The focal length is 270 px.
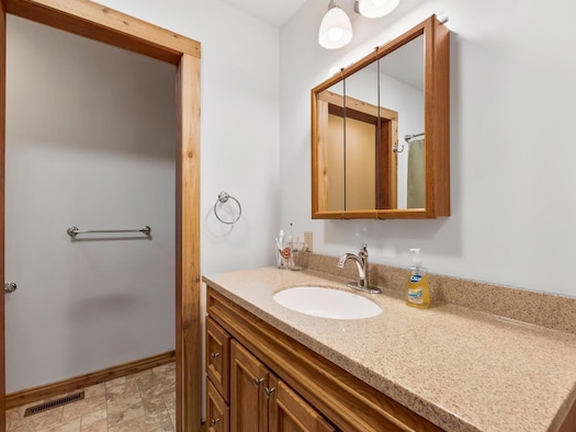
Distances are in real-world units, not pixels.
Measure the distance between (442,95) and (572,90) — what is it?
310mm

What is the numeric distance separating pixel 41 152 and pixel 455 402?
234 cm

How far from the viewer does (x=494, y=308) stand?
805mm

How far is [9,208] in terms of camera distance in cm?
159

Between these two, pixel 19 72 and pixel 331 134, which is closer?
pixel 331 134

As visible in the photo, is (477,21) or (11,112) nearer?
(477,21)

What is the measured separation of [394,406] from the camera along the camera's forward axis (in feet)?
1.64

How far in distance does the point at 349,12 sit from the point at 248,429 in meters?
1.82

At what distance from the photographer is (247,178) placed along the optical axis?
1.65m

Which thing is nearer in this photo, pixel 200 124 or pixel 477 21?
pixel 477 21

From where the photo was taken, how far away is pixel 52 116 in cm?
172

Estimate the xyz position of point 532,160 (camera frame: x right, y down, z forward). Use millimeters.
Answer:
(679, -155, 755)

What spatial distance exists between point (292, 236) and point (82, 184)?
58.6 inches

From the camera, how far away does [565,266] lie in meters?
0.71

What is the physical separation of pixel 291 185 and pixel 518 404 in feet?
4.56

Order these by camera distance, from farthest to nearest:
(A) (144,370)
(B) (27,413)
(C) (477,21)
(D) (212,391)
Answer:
(A) (144,370) > (B) (27,413) > (D) (212,391) > (C) (477,21)

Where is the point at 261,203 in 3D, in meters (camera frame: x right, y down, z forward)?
(-0.17, -0.08, 1.71)

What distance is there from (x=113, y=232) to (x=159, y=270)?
0.44 metres

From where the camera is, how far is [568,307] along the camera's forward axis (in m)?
0.69

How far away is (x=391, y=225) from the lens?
1128 millimetres

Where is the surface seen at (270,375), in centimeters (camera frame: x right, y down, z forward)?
(-6, 49, 84)

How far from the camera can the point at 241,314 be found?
40.4 inches

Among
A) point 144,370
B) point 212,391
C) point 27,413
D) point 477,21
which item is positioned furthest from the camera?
point 144,370
